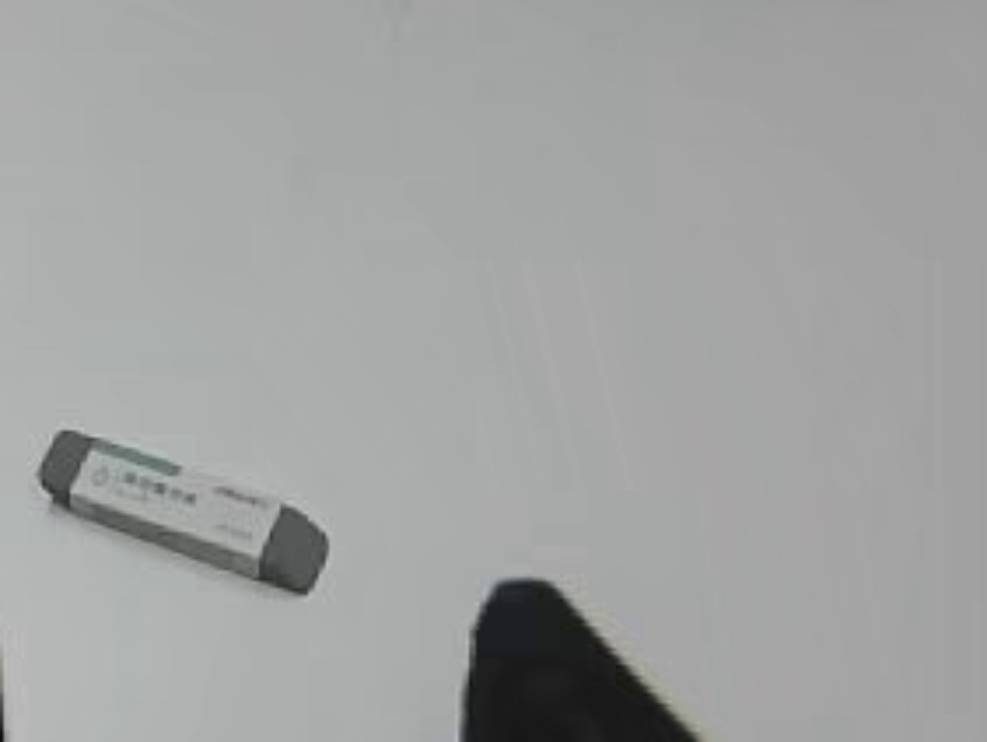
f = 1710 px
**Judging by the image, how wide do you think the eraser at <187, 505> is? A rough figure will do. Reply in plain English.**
Looks like 18 mm.

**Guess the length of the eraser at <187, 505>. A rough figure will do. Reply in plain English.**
64 mm.

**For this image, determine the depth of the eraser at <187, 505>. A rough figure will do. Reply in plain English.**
I'd estimate 358 mm.

